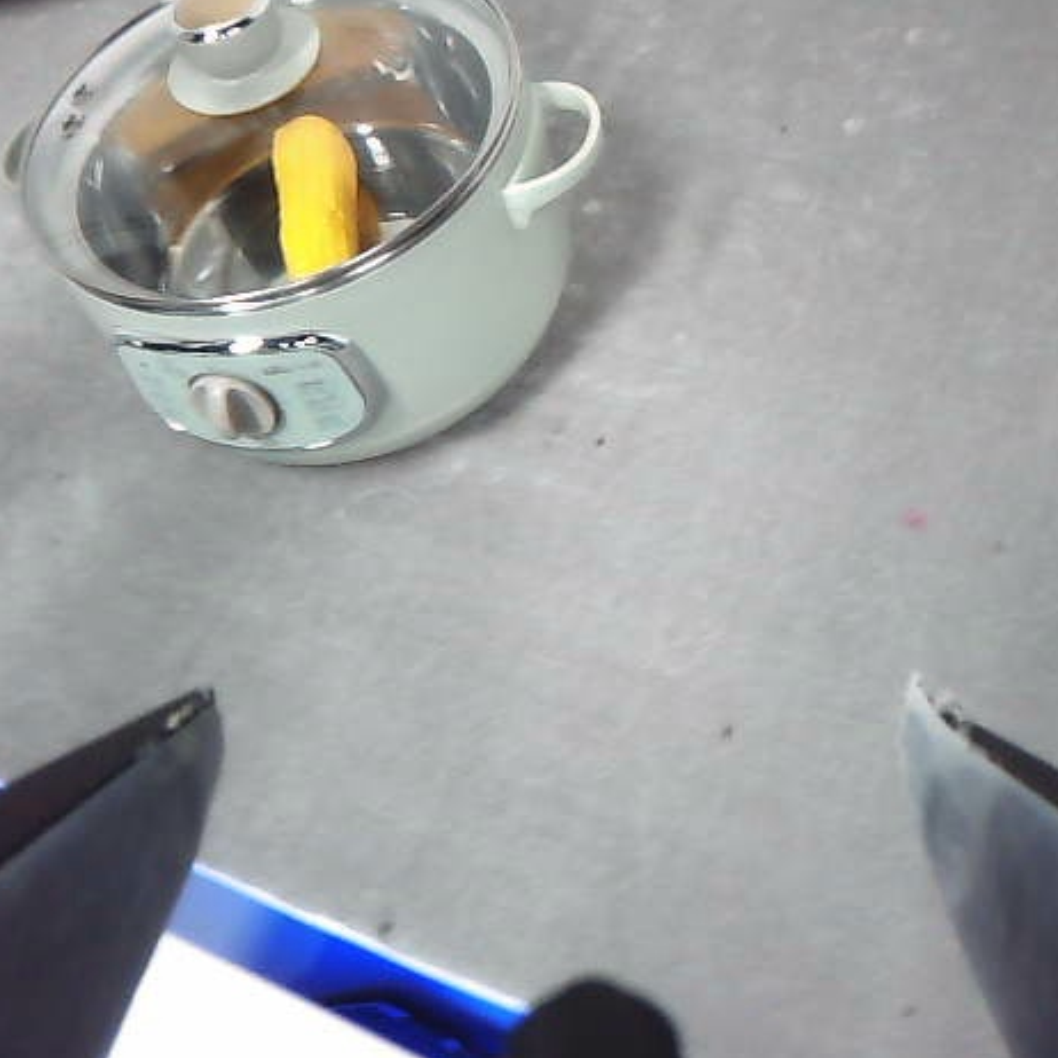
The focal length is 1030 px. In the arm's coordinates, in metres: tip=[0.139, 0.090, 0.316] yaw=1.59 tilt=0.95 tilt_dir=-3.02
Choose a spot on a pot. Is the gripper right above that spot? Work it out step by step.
Pot: pixel (404, 317)
Where the gripper would land: (689, 1025)
Error right in the picture ≈ -0.108 m
Error up in the picture ≈ 0.273 m
Picture right, in the arm's axes = (cos(yaw), sin(yaw)) = (cos(1.59), sin(1.59)) = (-0.019, 1.000)
Picture up, in the arm's axes = (-sin(yaw), cos(yaw)) = (-1.000, -0.019)
Move = error right × picture right + error up × picture up = -0.108 × (-0.019, 1.000) + 0.273 × (-1.000, -0.019) = (-0.271, -0.113) m
New position = tip + move = (0.139, 0.090) + (-0.271, -0.113) = (-0.132, -0.023) m
Distance to move = √((-0.271)² + (-0.113)²) = 0.294 m
Lined up (within 0.02 m)? 0.294 ≥ 0.02, so no
